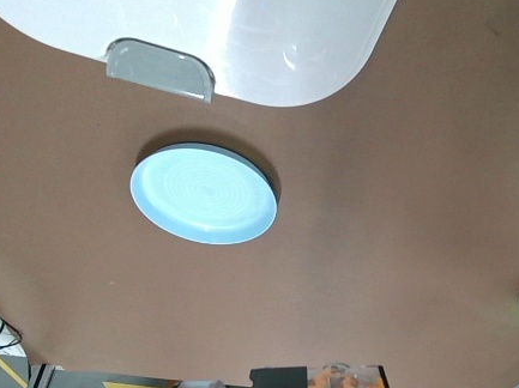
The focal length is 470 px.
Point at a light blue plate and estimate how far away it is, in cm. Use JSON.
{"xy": [195, 189], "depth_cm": 61.1}
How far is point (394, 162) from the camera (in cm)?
56.0
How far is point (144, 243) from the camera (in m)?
0.72
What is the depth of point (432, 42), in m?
0.43
